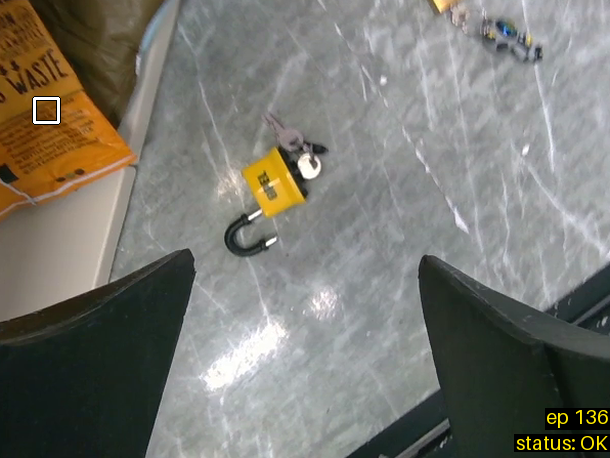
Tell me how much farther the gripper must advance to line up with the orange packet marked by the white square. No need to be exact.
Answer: 13cm
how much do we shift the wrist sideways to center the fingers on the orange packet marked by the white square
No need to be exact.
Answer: 17cm left
